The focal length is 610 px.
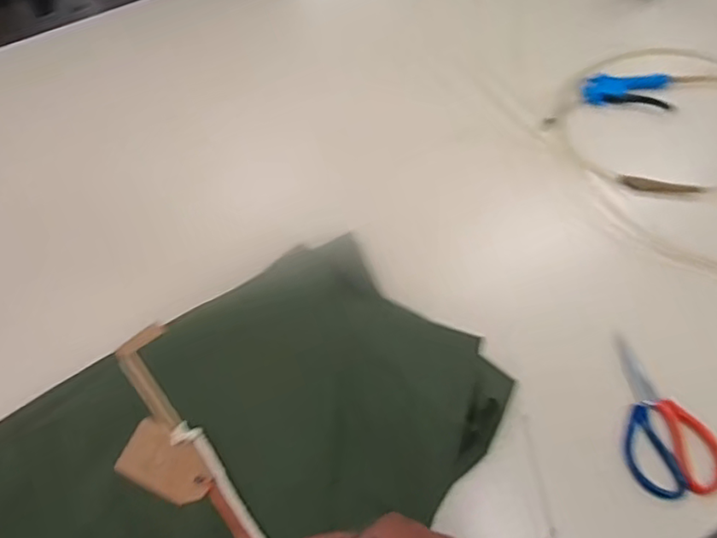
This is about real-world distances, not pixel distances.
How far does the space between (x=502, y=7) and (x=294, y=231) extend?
0.481m

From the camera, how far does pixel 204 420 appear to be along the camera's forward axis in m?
0.651

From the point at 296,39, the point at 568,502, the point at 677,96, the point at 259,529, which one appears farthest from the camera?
the point at 296,39

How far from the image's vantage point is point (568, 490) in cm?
67.8

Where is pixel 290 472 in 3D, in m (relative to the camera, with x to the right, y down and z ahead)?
(-0.070, 0.210, 0.630)

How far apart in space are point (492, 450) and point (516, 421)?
1.88 inches

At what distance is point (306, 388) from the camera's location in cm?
66.8

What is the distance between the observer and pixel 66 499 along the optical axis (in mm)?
600

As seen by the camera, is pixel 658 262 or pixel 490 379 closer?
pixel 490 379

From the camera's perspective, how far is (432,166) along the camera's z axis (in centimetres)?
89.9

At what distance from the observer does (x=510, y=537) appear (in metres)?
0.644

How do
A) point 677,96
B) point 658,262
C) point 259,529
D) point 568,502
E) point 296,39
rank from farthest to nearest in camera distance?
point 296,39 > point 677,96 > point 658,262 > point 568,502 > point 259,529

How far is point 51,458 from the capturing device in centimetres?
62.6

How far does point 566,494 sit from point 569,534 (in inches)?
1.59

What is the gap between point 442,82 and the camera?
1012 mm

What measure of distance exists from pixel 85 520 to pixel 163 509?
0.074 meters

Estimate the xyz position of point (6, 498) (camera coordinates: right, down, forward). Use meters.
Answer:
(-0.344, 0.224, 0.585)

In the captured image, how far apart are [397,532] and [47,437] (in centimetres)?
41.0

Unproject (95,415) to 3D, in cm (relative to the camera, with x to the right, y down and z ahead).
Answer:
(-29.2, 16.2, 66.9)

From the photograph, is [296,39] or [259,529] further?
[296,39]

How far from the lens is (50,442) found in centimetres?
63.8

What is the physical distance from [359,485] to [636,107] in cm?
74.6

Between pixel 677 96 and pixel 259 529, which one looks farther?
pixel 677 96
